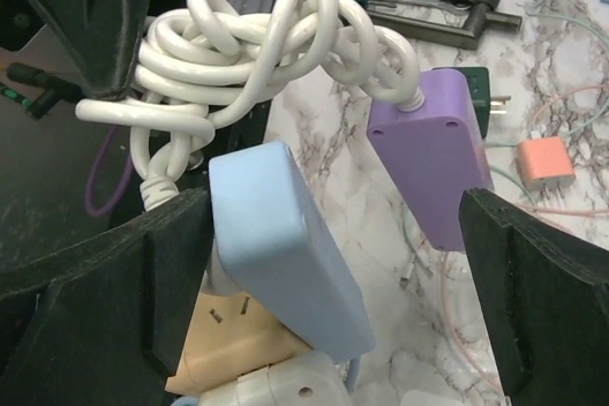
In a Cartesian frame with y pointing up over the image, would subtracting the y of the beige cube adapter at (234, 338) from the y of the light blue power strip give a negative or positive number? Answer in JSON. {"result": "positive"}
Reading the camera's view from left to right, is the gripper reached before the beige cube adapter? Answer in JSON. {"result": "no"}
